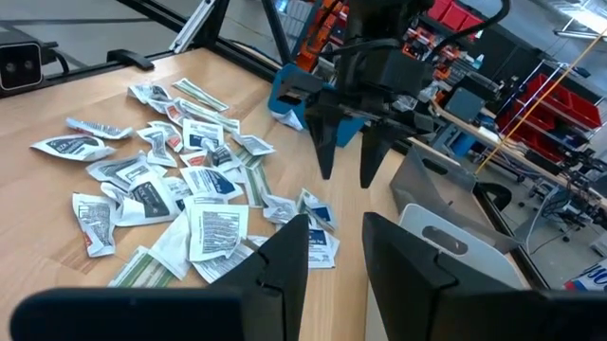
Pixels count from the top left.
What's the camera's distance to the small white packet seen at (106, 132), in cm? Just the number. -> 31.7
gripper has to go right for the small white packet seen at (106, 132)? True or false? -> False
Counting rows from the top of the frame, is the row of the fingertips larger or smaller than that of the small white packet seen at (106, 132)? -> Larger
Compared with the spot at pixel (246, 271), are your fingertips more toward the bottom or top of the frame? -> Top
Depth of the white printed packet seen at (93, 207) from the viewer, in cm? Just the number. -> 24.5
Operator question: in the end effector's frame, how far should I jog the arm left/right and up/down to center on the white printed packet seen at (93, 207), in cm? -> left: 18.2, down: 5.7
